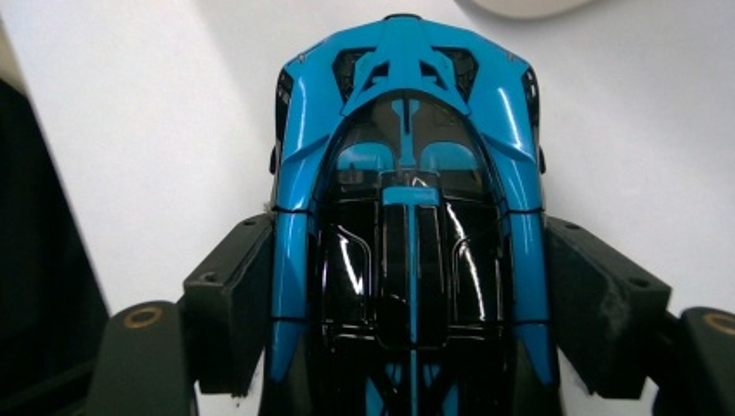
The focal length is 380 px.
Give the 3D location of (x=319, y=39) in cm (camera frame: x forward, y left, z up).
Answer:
(15.1, 1.9, 6.8)

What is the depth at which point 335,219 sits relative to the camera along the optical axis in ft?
0.283

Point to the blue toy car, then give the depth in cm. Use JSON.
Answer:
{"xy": [408, 208], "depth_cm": 8.3}

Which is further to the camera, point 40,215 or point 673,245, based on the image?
point 40,215

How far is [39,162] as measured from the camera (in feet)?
0.728

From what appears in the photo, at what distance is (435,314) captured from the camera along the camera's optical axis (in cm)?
7.8

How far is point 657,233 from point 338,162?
0.114 meters

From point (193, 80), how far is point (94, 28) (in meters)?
0.052

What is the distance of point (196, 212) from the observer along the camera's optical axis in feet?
0.436

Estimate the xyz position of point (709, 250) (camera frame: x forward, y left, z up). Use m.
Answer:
(0.125, -0.115, -0.014)

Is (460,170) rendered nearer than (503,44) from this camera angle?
Yes

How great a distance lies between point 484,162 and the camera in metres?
0.087

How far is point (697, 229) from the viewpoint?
127 mm

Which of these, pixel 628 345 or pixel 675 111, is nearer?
pixel 628 345

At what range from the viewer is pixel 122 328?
0.060 metres

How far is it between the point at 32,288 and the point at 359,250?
0.223 metres

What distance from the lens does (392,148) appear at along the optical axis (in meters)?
0.088

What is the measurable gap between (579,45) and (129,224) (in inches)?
7.18
